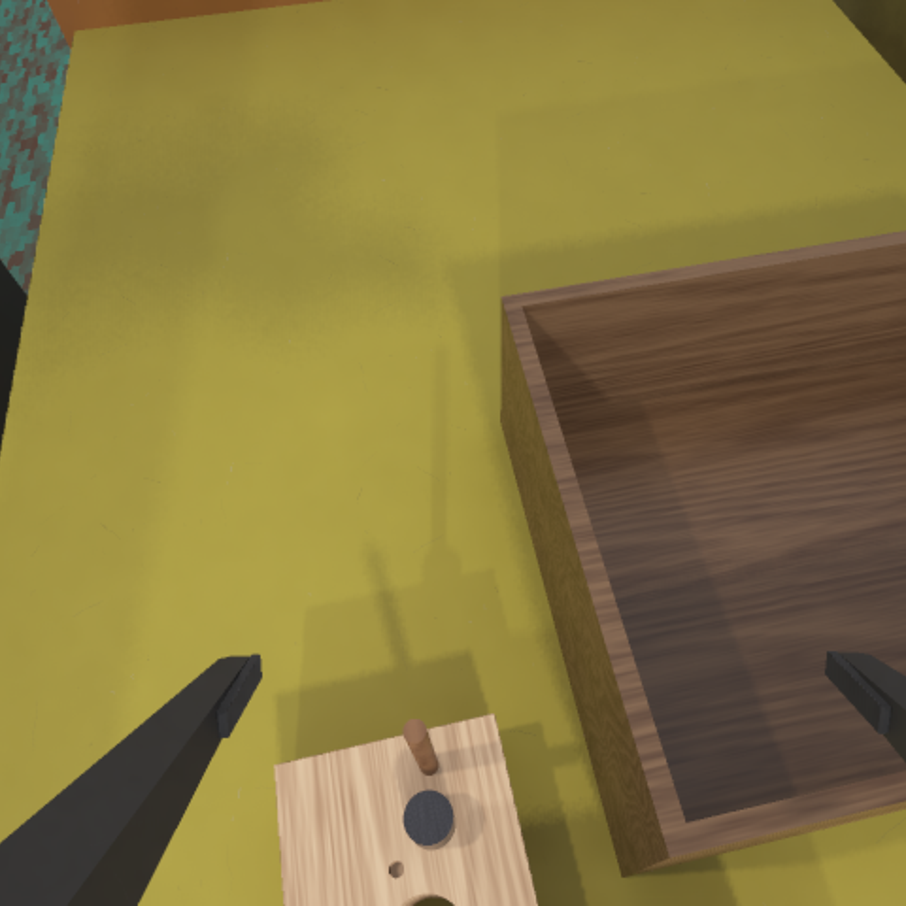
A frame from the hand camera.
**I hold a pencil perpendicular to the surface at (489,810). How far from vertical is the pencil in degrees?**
0 degrees

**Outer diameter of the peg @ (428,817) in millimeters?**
20 millimeters

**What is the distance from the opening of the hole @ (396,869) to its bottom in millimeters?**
6 millimeters

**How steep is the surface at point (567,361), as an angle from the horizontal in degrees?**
90 degrees

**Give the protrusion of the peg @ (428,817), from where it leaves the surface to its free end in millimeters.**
20 millimeters

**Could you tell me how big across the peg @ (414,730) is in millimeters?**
9 millimeters

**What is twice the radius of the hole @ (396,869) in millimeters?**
6 millimeters

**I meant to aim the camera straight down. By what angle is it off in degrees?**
33 degrees

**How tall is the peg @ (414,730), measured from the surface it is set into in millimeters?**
68 millimeters

